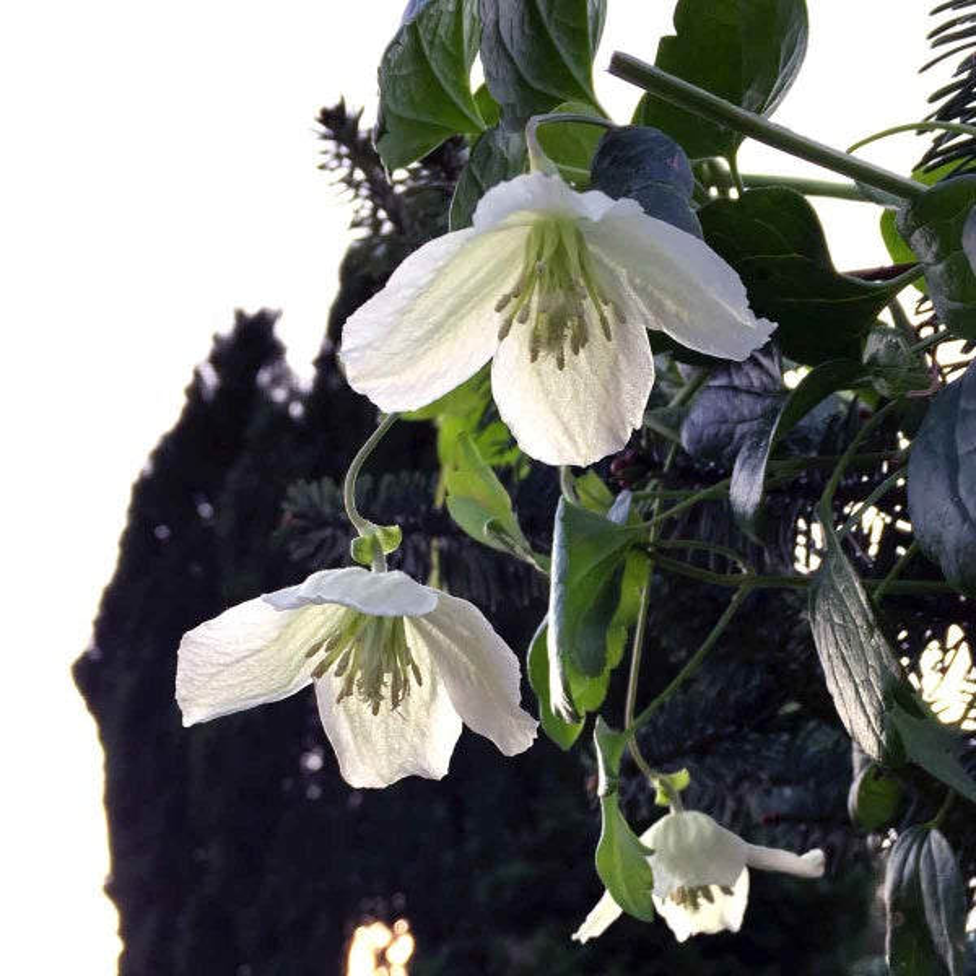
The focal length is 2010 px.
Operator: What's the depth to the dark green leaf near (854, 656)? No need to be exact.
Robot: Approximately 26 cm.
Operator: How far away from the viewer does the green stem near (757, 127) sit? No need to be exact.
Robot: Approximately 25 cm.
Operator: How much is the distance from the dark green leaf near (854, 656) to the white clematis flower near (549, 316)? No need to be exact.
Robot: Approximately 7 cm.
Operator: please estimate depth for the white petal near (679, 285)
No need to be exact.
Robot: Approximately 27 cm.
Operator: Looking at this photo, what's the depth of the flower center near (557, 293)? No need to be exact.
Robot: Approximately 28 cm.
